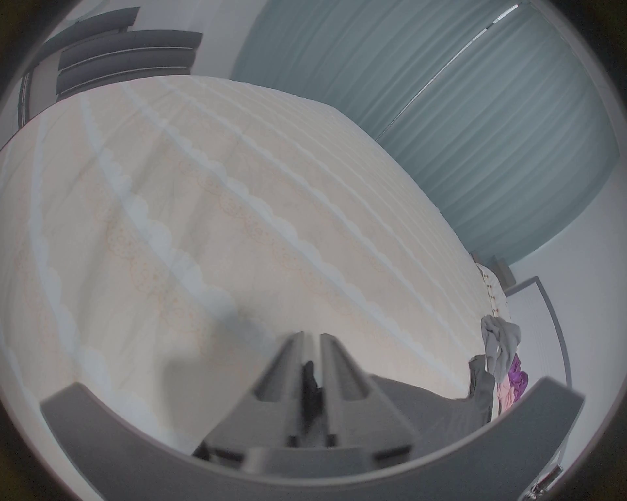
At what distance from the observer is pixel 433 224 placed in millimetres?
520

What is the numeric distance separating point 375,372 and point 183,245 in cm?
17.0

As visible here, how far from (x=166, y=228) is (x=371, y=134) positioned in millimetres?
1416

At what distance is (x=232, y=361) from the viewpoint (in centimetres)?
7.5

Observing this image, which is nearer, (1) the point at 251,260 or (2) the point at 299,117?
(1) the point at 251,260

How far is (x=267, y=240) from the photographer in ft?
0.41

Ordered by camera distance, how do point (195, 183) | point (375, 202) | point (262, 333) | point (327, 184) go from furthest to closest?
1. point (375, 202)
2. point (327, 184)
3. point (195, 183)
4. point (262, 333)

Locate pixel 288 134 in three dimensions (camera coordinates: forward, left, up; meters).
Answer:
(0.247, 0.041, 0.194)

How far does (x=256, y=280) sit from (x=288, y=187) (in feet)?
0.36

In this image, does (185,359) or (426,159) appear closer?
(185,359)

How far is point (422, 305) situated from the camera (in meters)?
0.20

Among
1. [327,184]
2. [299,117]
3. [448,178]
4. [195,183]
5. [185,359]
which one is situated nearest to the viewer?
[185,359]

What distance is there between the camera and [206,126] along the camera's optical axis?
0.503ft

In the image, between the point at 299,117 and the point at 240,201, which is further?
the point at 299,117

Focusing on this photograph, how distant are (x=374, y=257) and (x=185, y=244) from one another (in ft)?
0.60

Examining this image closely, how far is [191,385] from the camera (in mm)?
58

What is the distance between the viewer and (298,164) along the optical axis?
0.21 m

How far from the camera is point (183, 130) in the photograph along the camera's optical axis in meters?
0.13

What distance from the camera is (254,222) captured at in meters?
0.13

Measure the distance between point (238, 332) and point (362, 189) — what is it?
0.913 ft

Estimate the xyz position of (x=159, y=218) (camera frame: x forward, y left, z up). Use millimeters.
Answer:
(86, 100, 21)

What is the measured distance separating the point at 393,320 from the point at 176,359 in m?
0.18

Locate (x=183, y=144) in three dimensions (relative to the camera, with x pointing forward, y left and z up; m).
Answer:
(0.123, 0.127, 0.104)
